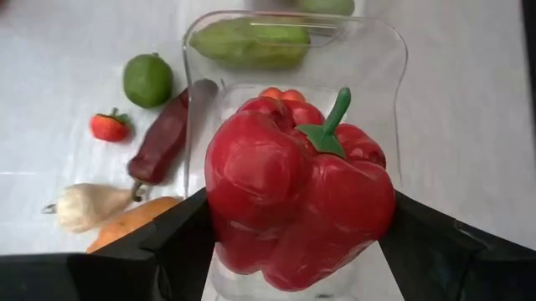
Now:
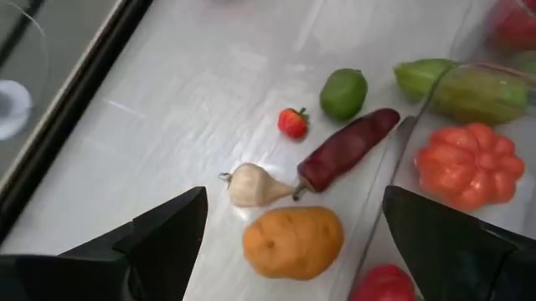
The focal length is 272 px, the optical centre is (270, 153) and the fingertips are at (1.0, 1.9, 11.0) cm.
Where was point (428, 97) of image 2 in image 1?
[229, 57]
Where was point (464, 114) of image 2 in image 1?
[266, 61]
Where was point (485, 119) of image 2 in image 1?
[283, 60]
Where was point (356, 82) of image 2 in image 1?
[151, 66]
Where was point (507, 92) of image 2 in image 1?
[286, 32]
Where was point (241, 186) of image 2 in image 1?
[68, 212]
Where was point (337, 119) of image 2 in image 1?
[152, 106]
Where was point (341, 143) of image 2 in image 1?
[160, 131]
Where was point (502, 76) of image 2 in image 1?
[277, 19]
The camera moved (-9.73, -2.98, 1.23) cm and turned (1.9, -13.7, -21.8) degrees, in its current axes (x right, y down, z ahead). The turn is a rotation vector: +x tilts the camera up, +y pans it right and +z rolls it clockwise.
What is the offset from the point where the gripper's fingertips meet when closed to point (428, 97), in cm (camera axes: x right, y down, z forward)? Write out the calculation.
Match in image 1: (229, 57)
Lens distortion: small
Corrected for the turn = (229, 57) rotated by (-1.9, 13.7, 21.8) degrees = (330, 70)
Shift in x = 330 − 428 = -98 px
Pixels from centre = 330 − 270 = 60 px
Depth = (focal length × move right − pixels from centre × move ahead) / shift = (272 × (-9.73) − 60 × 1.23) / (-98) = (-2646.56 − 73.8) / (-98) = -2720.36 / (-98) = 27.8 cm
Right of the camera ≈ 16.3 cm
Down from the camera ≈ -5.8 cm
From the fingertips = (right, down, depth) − fingertips = (16.3, -5.8, 27.8) − (1.0, 1.9, 11.0) = (15.3, -7.7, 16.8) cm
If I closed now, would that point be between the fingertips? no
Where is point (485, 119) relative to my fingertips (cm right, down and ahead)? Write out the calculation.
Match in image 1: (283, 60)
Lens distortion: small
Corrected for the turn = (283, 60) rotated by (-1.9, 13.7, 21.8) degrees = (382, 89)
Shift in x = 382 − 485 = -103 px
Pixels from centre = 382 − 270 = 112 px
Depth = (focal length × move right − pixels from centre × move ahead) / shift = (272 × (-9.73) − 112 × 1.23) / (-103) = (-2646.56 − 137.76) / (-103) = -2784.32 / (-103) = 27.0 cm
Right of the camera ≈ 21.6 cm
Down from the camera ≈ -3.4 cm
From the fingertips = (right, down, depth) − fingertips = (21.6, -3.4, 27.0) − (1.0, 1.9, 11.0) = (20.6, -5.3, 16.0) cm
If I closed now, would that point be between the fingertips? no
